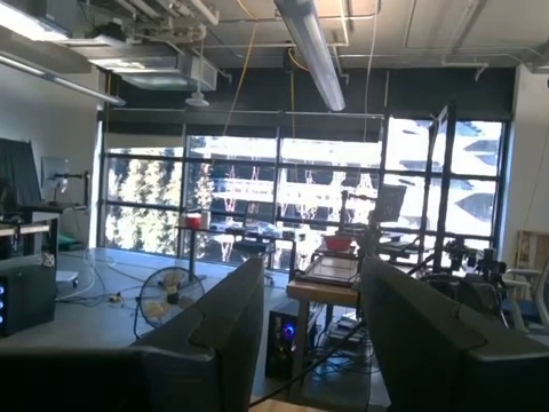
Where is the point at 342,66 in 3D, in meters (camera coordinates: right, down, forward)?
(0.828, -1.685, 4.473)

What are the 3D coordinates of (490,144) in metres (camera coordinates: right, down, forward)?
(2.537, -0.721, 4.263)

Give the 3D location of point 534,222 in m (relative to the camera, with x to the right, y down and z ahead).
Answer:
(2.798, 0.177, 3.866)

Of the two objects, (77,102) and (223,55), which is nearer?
(223,55)

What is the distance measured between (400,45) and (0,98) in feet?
14.65

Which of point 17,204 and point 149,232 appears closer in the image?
point 17,204

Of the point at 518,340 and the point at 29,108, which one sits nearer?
the point at 518,340

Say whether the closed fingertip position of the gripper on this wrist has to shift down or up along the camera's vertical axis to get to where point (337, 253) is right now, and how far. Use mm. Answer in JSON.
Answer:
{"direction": "down", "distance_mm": 310}

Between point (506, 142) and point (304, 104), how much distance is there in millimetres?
2379

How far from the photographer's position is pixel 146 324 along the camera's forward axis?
310.4cm

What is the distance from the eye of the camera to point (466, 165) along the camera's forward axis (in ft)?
14.27

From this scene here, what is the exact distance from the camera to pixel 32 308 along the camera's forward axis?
9.882ft

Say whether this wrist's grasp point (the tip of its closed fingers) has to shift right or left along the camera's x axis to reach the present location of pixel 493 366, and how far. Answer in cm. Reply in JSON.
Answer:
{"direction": "right", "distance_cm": 1.8}

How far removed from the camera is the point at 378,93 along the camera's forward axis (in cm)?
445.8

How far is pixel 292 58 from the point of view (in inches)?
167.85

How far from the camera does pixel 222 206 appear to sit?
4827 mm

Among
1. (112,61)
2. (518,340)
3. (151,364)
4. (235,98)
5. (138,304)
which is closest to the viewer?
(151,364)

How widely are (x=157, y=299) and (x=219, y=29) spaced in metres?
2.77

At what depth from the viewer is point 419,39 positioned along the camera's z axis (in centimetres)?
371.9

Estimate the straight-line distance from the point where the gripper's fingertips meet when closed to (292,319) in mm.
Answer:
2453

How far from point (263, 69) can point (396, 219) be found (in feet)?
8.85

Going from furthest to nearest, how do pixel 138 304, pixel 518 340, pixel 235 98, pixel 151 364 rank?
pixel 235 98
pixel 138 304
pixel 518 340
pixel 151 364

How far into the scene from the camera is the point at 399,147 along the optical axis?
434.5 centimetres

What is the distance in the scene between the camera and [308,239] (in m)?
4.50

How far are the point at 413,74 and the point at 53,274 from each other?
4.33m

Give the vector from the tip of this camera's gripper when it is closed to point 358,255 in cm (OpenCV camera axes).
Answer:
(55.2, 31.3, 235.8)

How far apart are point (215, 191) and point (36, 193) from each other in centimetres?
197.2
